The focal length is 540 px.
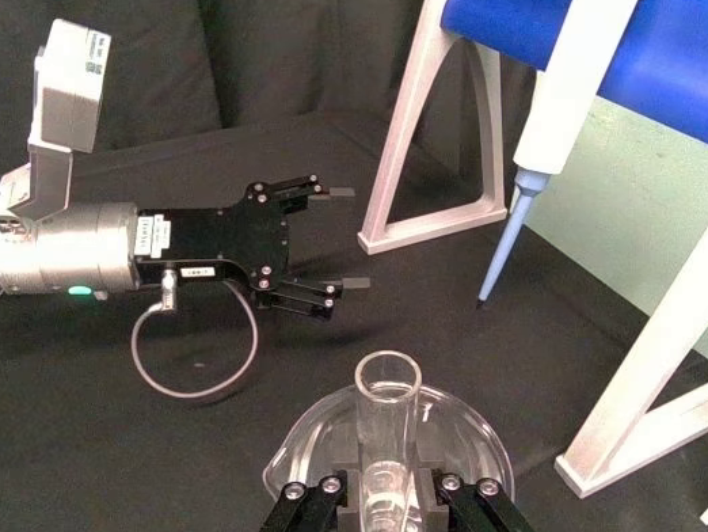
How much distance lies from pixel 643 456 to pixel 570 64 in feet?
0.806

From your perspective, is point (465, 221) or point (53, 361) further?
point (465, 221)

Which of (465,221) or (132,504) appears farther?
(465,221)

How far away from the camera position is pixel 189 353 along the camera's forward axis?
1.366 ft

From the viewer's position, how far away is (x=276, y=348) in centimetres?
42.4

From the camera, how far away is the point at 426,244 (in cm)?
53.8

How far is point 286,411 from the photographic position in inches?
14.82

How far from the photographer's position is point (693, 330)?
10.25 inches

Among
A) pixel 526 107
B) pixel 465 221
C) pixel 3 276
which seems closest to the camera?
pixel 3 276

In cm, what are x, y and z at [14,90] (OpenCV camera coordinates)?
(-39.9, -20.7, 61.8)

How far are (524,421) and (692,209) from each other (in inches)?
19.29

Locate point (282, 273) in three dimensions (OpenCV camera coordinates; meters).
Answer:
(-0.045, 0.005, 0.340)

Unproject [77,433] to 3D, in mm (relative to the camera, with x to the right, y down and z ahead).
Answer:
(-189, 115, 359)

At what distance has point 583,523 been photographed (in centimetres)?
31.9

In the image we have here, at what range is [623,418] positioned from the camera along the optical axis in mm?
298

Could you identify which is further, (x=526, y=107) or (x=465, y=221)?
(x=526, y=107)

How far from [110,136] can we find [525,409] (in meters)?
0.606

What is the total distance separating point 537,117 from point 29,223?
11.57 inches

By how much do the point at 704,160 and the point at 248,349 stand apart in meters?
0.605

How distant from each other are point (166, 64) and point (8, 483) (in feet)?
1.700

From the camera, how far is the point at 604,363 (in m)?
0.417

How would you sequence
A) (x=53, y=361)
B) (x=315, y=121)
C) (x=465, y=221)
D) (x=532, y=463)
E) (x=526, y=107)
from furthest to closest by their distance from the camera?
1. (x=526, y=107)
2. (x=315, y=121)
3. (x=465, y=221)
4. (x=53, y=361)
5. (x=532, y=463)

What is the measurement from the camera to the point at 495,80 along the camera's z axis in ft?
1.558
